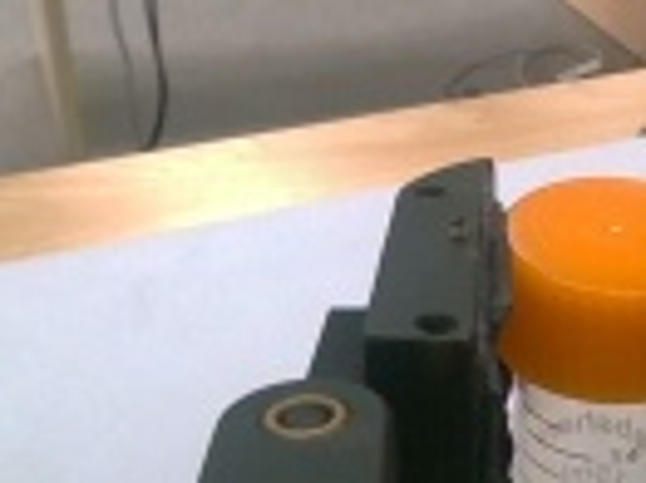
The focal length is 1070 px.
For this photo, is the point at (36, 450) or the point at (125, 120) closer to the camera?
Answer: point at (36, 450)
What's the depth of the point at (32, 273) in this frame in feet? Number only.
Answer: 1.4
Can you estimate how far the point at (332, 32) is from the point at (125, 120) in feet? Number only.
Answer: 2.0
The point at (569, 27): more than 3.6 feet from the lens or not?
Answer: Yes.
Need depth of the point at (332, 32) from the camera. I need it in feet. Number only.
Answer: 7.6
